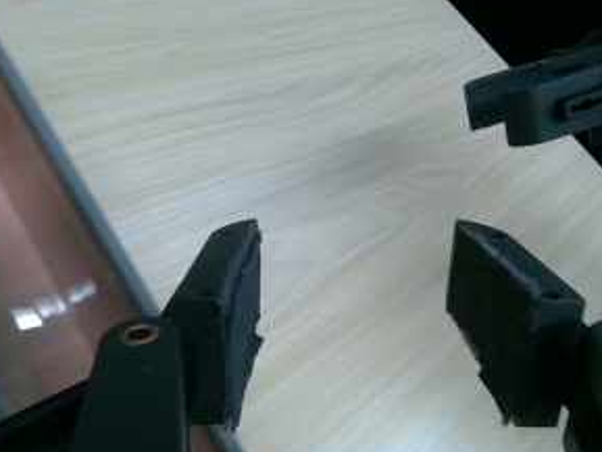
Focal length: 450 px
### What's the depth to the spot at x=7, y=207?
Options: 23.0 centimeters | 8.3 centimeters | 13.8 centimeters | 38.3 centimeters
23.0 centimeters

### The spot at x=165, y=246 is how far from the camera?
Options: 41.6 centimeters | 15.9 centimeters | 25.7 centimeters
25.7 centimeters

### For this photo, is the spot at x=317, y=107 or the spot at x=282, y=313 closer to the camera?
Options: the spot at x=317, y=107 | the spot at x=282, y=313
the spot at x=282, y=313

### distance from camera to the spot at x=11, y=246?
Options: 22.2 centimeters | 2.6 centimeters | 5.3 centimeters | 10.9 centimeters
22.2 centimeters

